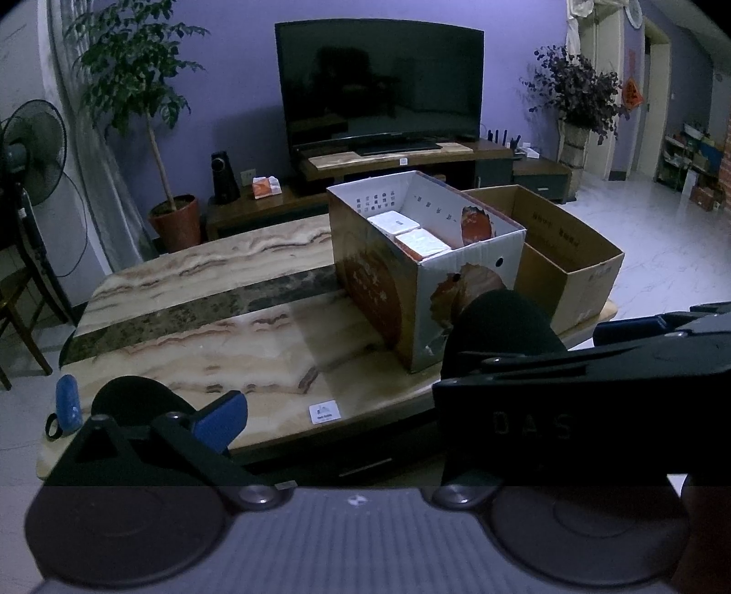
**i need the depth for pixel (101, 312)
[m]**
0.750

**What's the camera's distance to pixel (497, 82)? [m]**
1.759

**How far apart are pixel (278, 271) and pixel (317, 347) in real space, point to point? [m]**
0.286

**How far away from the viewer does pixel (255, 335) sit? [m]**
0.647

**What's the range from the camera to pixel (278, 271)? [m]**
0.814

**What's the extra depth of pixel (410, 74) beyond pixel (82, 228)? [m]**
0.247

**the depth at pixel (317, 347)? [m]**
0.614

